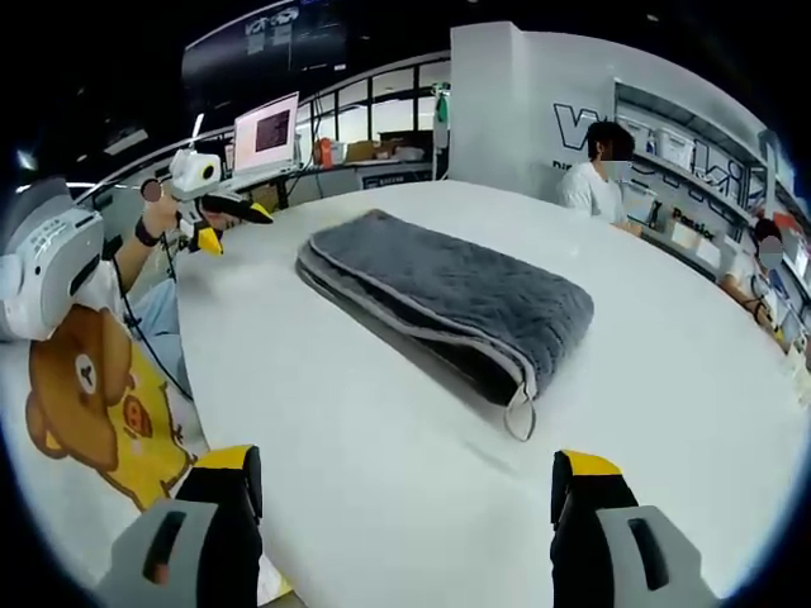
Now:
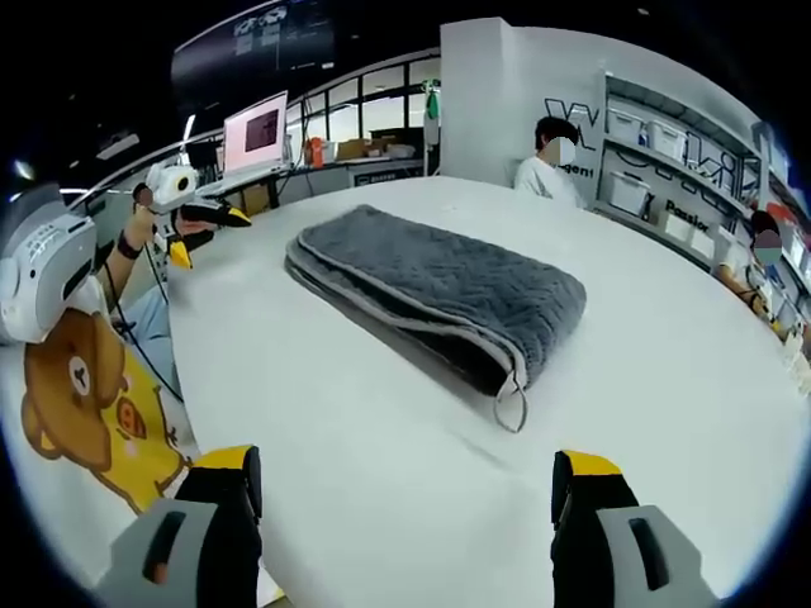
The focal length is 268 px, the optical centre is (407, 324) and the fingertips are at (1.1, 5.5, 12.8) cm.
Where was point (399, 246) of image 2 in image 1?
[411, 253]
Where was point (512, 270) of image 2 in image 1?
[522, 280]
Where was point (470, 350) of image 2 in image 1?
[482, 361]
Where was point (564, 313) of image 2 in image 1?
[572, 325]
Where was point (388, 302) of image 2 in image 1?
[400, 310]
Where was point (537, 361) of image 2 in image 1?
[547, 373]
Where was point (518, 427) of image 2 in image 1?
[527, 436]
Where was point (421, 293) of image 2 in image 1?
[433, 302]
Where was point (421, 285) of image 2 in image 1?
[433, 294]
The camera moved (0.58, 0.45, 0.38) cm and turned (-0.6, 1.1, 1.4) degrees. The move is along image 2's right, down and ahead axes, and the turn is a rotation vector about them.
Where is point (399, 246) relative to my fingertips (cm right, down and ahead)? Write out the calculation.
In image 1: (411, 253)
Lens distortion: small
Corrected for the turn = (411, 253) rotated by (0.6, -1.1, -1.4) degrees = (404, 250)
Parallax in x = 404 - 399 = 5 px, too small to triangulate
Depth ≈ 30.0 cm
Right of the camera ≈ -0.9 cm
Down from the camera ≈ -9.1 cm
Offset = (right, down, depth) - fingertips = (-0.9, -9.1, 30.0) - (1.1, 5.5, 12.8) = (-2.0, -14.6, 17.2) cm
Would the fingertips close on that exact spot? no
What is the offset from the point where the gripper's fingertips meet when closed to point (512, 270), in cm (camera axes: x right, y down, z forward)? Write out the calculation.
In image 1: (522, 280)
Lens distortion: small
Corrected for the turn = (522, 280) rotated by (0.6, -1.1, -1.4) degrees = (515, 275)
Parallax in y = 275 - 270 = 5 px, too small to triangulate
Depth ≈ 24.4 cm
Right of the camera ≈ 10.3 cm
Down from the camera ≈ -5.4 cm
Offset = (right, down, depth) - fingertips = (10.3, -5.4, 24.4) - (1.1, 5.5, 12.8) = (9.2, -10.9, 11.6) cm
Would the fingertips close on that exact spot? no
